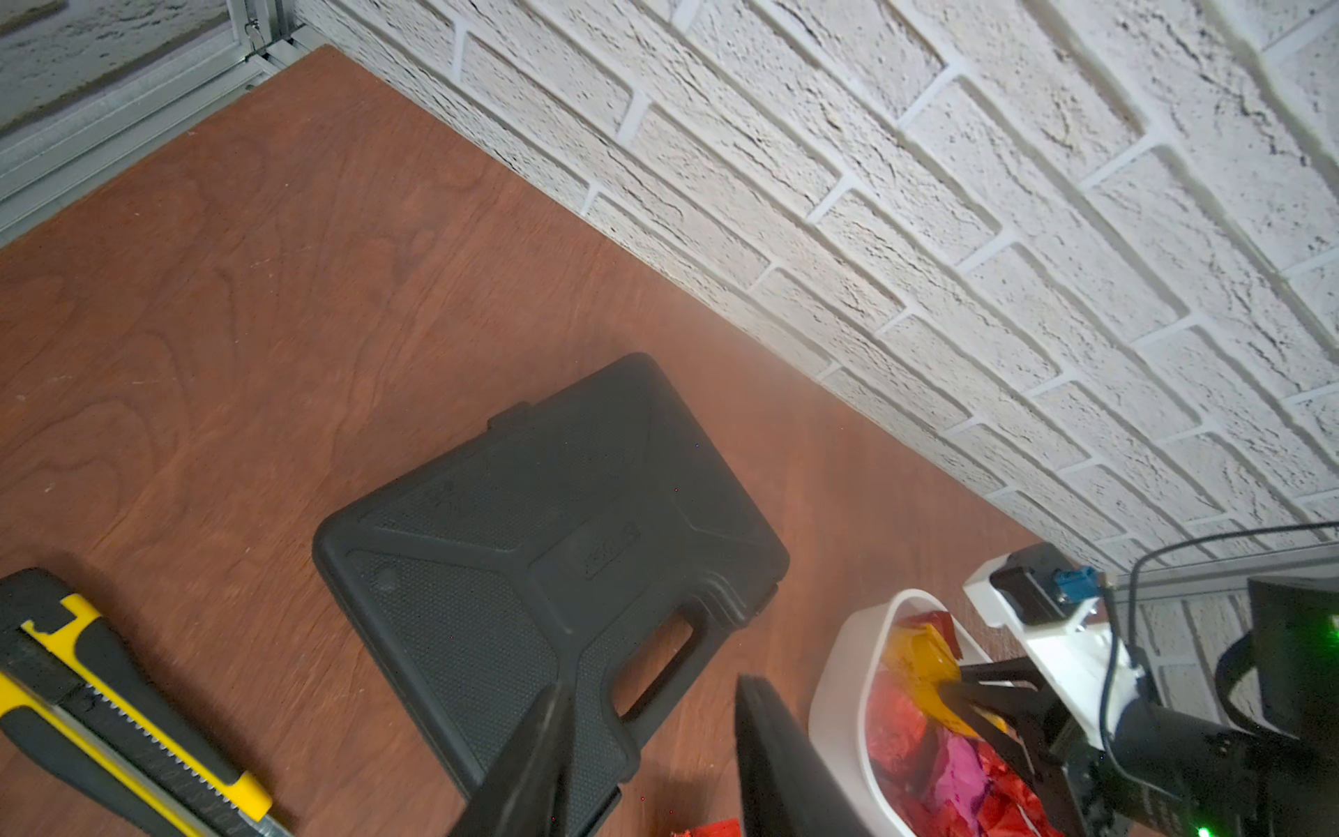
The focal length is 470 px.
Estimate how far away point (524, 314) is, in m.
0.39
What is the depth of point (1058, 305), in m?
0.43
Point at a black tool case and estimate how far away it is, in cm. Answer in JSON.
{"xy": [504, 570], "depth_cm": 24.3}
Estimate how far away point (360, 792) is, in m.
0.24
